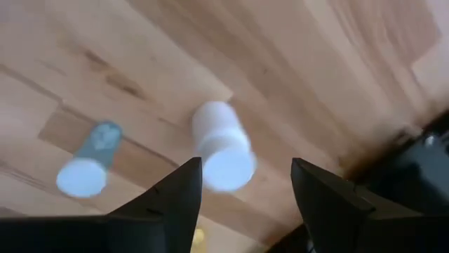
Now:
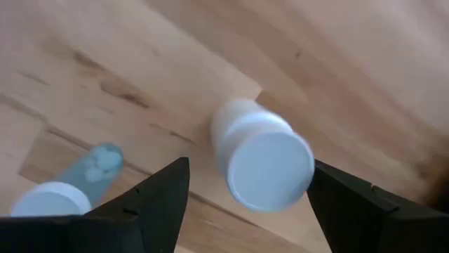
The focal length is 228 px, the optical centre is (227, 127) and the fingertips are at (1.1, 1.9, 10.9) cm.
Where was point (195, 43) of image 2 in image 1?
[185, 55]
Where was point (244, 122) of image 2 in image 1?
[219, 135]
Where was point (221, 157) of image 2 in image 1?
[198, 150]
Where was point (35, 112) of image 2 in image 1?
[52, 94]
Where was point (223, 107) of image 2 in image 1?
[204, 105]
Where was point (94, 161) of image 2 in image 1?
[100, 135]
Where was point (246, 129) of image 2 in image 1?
[220, 142]
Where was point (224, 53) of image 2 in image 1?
[208, 65]
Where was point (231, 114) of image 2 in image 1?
[210, 120]
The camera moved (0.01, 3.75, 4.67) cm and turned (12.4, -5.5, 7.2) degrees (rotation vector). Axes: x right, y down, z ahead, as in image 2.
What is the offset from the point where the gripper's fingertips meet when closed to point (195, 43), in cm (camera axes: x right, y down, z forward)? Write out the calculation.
Same point in image 1: (185, 55)
Lens distortion: small
Corrected for the turn = (185, 55) rotated by (-12.4, 5.5, -7.2) degrees = (203, 111)
Parallax in y = 111 - 43 = 68 px
Pixels from centre = 111 - 127 = -16 px
Depth = (focal length * move down - pixels from centre * move ahead) / parallax = (228 * 3.75 - (-16) * 4.67) / 68 = (855 - (-74.72)) / 68 = 929.72 / 68 = 13.7 cm
Right of the camera = (x - centre x) * depth / focal length = (195 - 227) * 13.7 / 228 = -1.9 cm
Down from the camera = (y - centre y) * depth / focal length = (43 - 127) * 13.7 / 228 = -5.0 cm
Offset = (right, down, depth) - fingertips = (-1.9, -5.0, 13.7) - (1.1, 1.9, 10.9) = (-3.0, -6.9, 2.8) cm
Between the fingers? no
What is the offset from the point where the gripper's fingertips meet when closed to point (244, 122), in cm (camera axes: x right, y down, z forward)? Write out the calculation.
Same point in image 1: (219, 135)
Lens distortion: small
Corrected for the turn = (219, 135) rotated by (-12.4, 5.5, -7.2) degrees = (245, 185)
Parallax in y = 185 - 122 = 63 px
Pixels from centre = 185 - 127 = 58 px
Depth = (focal length * move down - pixels from centre * move ahead) / parallax = (228 * 3.75 - 58 * 4.67) / 63 = (855 - 270.86) / 63 = 584.14 / 63 = 9.3 cm
Right of the camera = (x - centre x) * depth / focal length = (244 - 227) * 9.3 / 228 = 0.7 cm
Down from the camera = (y - centre y) * depth / focal length = (122 - 127) * 9.3 / 228 = -0.2 cm
Offset = (right, down, depth) - fingertips = (0.7, -0.2, 9.3) - (1.1, 1.9, 10.9) = (-0.4, -2.1, -1.6) cm
Between the fingers? no
